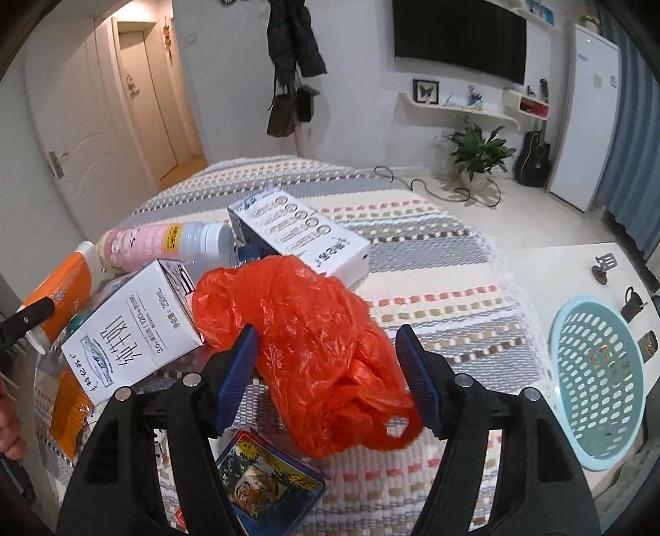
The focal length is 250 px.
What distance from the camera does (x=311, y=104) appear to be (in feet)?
3.921

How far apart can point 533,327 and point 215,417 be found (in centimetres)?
23.1

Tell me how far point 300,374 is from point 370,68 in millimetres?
1738

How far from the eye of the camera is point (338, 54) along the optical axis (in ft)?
3.768

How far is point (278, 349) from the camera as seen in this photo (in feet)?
0.355

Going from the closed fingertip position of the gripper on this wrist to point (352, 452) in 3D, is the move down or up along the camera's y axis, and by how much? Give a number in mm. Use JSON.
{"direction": "down", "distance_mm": 74}

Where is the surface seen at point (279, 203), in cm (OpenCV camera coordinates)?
(-4.4, -5.7, 21.7)

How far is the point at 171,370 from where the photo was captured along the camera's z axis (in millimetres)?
156

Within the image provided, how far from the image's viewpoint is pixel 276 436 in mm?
130

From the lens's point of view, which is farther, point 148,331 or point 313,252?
point 313,252

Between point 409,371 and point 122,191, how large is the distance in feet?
7.654

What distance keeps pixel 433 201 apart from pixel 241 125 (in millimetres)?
1395

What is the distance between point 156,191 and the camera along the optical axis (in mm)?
2042

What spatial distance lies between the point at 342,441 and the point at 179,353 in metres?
0.092

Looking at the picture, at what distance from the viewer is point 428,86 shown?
1.279 metres

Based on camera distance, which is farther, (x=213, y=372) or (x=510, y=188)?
(x=510, y=188)

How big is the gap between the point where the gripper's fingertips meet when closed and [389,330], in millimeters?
63

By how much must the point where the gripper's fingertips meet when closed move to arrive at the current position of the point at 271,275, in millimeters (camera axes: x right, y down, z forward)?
(-31, -33, 2)

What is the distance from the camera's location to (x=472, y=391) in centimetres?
6.5

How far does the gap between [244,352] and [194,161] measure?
331.2 centimetres

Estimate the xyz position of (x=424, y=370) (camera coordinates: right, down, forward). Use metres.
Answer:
(0.034, 0.036, 0.080)

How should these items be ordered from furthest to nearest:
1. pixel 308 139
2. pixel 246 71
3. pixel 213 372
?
pixel 308 139 → pixel 246 71 → pixel 213 372

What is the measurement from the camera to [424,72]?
1217 mm

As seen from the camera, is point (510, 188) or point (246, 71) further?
point (510, 188)

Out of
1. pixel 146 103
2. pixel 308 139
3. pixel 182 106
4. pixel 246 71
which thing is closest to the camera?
pixel 246 71

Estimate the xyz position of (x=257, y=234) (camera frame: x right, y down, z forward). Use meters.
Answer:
(-0.056, -0.026, 0.193)

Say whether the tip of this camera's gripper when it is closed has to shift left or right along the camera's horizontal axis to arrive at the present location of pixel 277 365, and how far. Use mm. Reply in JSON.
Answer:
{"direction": "left", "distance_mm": 24}
